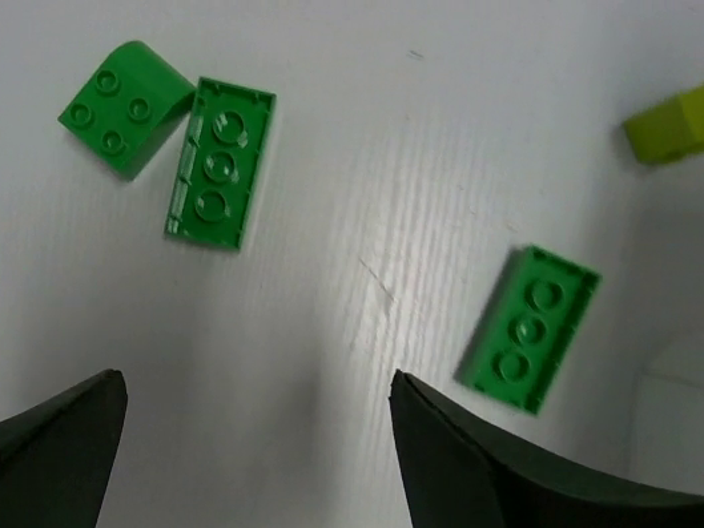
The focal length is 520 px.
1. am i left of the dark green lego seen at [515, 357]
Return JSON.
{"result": true}
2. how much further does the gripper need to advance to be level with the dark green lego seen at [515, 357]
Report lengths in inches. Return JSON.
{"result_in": 1.8}
